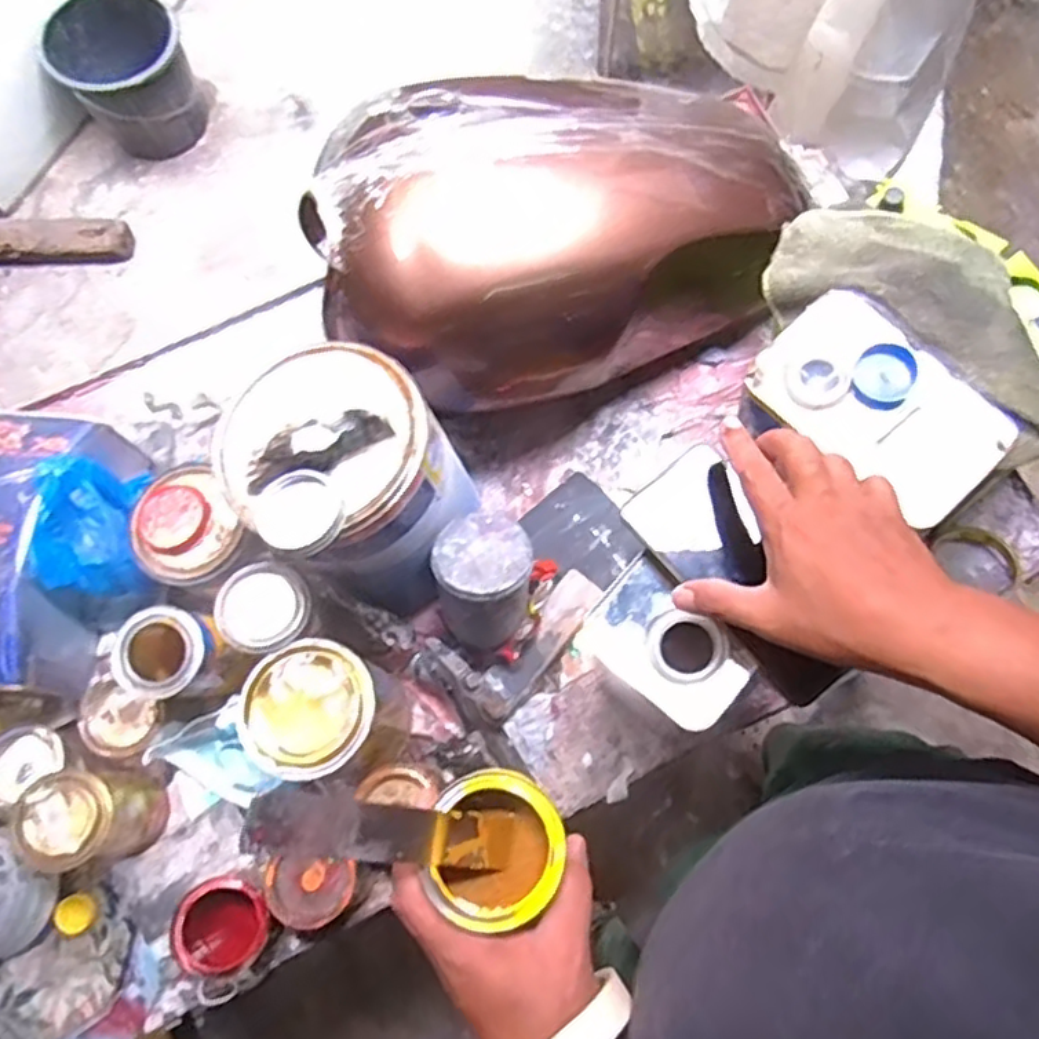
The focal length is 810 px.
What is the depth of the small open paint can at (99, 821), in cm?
66.3
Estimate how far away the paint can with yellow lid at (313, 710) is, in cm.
68.8
